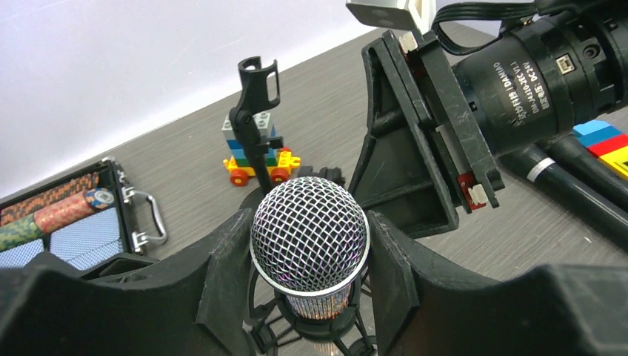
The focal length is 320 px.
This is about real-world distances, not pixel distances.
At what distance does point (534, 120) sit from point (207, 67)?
0.610 m

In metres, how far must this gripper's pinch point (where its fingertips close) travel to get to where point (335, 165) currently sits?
0.358

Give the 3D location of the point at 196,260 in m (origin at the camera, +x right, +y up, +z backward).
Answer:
(-0.030, -0.021, -0.081)

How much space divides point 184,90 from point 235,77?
0.363 ft

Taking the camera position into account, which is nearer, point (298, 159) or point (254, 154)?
point (254, 154)

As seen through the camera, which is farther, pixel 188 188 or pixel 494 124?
pixel 188 188

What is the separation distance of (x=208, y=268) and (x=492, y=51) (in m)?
0.160

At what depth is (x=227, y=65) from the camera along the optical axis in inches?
25.75

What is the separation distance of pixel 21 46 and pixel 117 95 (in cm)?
13.7

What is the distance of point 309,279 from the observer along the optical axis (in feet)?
0.367

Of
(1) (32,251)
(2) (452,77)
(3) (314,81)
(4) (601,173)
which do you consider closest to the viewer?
(2) (452,77)

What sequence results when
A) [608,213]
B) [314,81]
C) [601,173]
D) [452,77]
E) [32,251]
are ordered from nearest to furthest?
[452,77], [608,213], [601,173], [32,251], [314,81]

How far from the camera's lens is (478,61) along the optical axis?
0.509ft

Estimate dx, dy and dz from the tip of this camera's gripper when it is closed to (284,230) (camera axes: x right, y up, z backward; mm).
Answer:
(-8, -1, 31)

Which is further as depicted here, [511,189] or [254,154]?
[511,189]

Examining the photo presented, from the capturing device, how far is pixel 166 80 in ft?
1.977

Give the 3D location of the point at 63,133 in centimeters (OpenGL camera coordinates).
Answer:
(-44.1, 8.0, -55.8)

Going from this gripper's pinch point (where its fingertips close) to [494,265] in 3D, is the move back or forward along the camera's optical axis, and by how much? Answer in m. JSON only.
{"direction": "forward", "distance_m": 0.222}

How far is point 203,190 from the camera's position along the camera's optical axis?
0.500 m

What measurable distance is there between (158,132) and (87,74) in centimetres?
14.4

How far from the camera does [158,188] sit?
0.514m

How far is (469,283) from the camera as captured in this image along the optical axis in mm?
33

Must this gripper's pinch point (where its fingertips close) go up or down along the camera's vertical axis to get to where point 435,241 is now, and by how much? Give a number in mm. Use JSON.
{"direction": "down", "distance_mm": 60}

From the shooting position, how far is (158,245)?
0.441m

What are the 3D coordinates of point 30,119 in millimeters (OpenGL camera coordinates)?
(-465, 97, -520)

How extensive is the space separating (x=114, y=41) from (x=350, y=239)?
58.6 cm

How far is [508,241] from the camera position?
0.389 m
